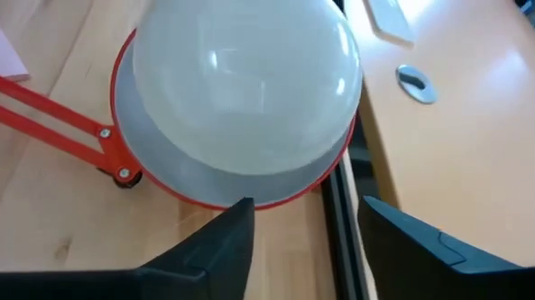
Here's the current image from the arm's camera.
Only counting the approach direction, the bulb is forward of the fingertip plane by 0.024m.
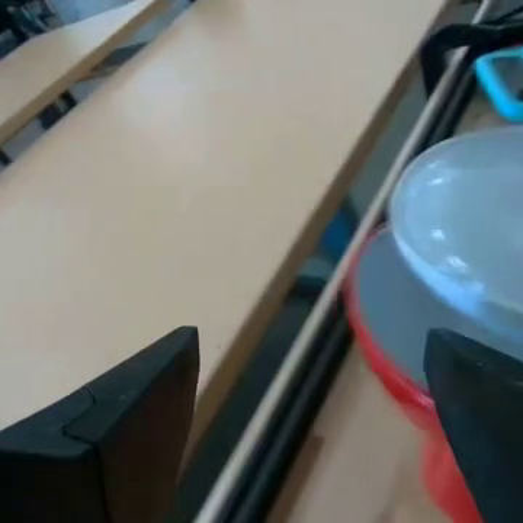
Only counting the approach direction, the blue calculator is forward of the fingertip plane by 0.345m.
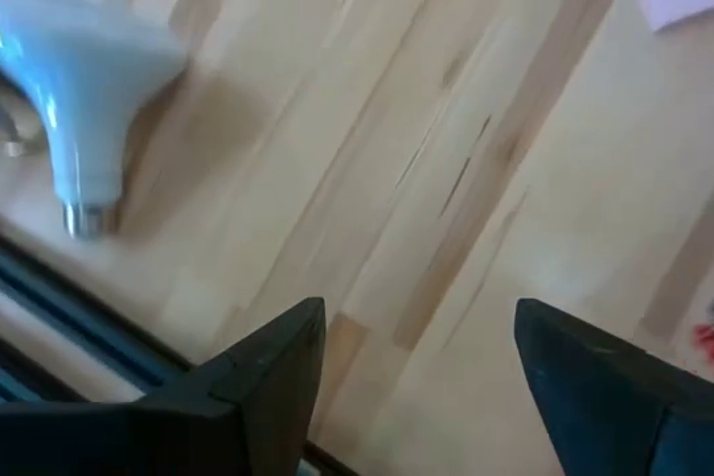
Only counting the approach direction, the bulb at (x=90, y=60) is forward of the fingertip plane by 0.128m.
